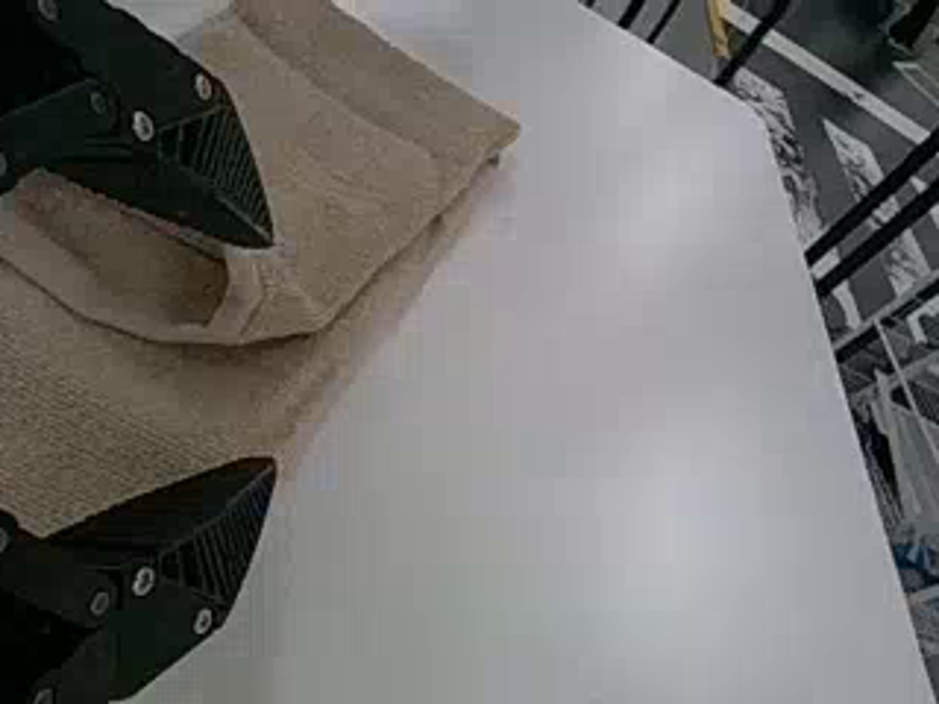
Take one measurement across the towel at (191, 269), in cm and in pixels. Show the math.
True size ≈ 13.8 cm
Edges: (68, 181), (345, 379)
Size in pixels = √((345 − 68)² + (379 − 181)²) = 340 px
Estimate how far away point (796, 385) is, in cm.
43.0
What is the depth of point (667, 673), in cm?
25.7
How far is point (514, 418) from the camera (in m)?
0.303
